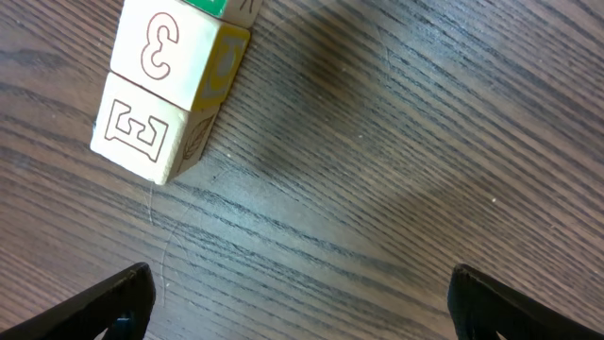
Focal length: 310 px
[request] Which is farther from the spot the photo was taken from, the spot at 506,83 or the spot at 308,287?
[reply] the spot at 308,287
[request] Which is farther from the spot the photo was taken from, the spot at 478,144 or the spot at 202,198?
[reply] the spot at 202,198
[request] Which is farther from the spot the photo was taken from, the spot at 46,95 or the spot at 424,80?
[reply] the spot at 46,95
[request] What's the range from the camera to the spot at 335,197? Roughly is fine.
[reply] approximately 13 centimetres
[request] What's the distance between the spot at 46,95 and the spot at 308,287? Roughly is fine.
[reply] approximately 15 centimetres
